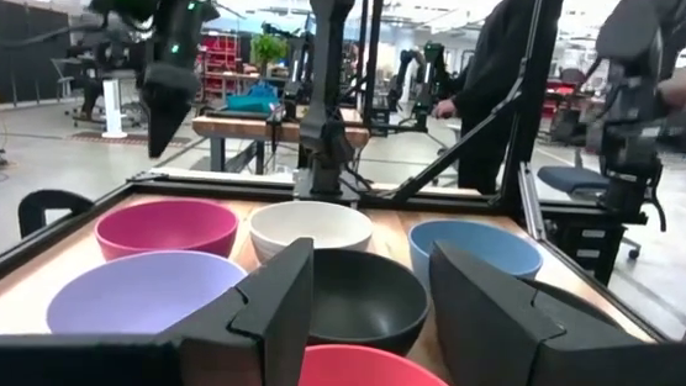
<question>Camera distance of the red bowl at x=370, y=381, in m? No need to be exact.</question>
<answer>0.27 metres, roughly.</answer>
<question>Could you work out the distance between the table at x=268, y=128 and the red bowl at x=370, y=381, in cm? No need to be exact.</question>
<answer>About 148 centimetres apart.</answer>
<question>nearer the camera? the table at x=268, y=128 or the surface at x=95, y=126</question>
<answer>That would be the table at x=268, y=128.</answer>
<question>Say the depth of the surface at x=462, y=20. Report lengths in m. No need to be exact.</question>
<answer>Depth: 4.17 metres.</answer>
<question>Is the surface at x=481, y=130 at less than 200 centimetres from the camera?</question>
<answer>Yes</answer>
